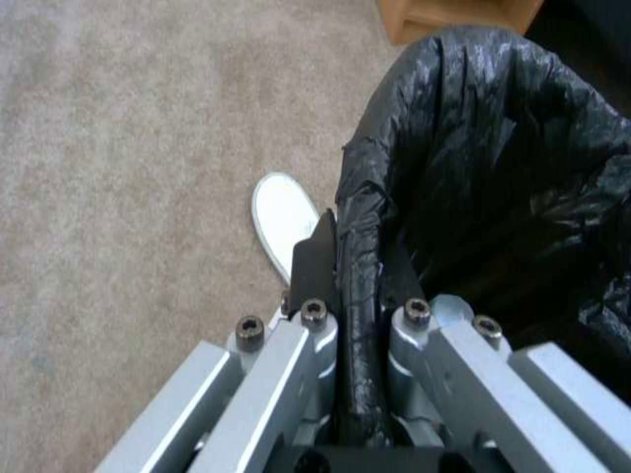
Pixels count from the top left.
(1) Quick sanity check: the spot at pixel 288,192 more than 100 cm out from the camera?
(A) No (B) Yes
Solution: A
(2) Quick sanity check: the spot at pixel 117,364 more than 50 cm out from the camera?
(A) No (B) Yes
Solution: A
(3) Quick sanity check: the spot at pixel 582,137 more than 30 cm out from the camera?
(A) No (B) Yes
Solution: A
(4) Quick sanity check: the spot at pixel 55,228 more than 80 cm out from the camera?
(A) No (B) Yes
Solution: A
(5) Quick sanity check: the spot at pixel 135,378 more than 30 cm out from the camera?
(A) Yes (B) No
Solution: A
(6) Quick sanity check: the spot at pixel 87,311 more than 20 cm out from the camera?
(A) Yes (B) No
Solution: A
(7) Compute the depth of the spot at pixel 298,186 in camera coordinates.
(A) 124 cm (B) 57 cm
Solution: B
(8) What distance is there between the spot at pixel 288,192 and the spot at pixel 135,378?
(A) 102 cm (B) 30 cm (C) 56 cm
Solution: B
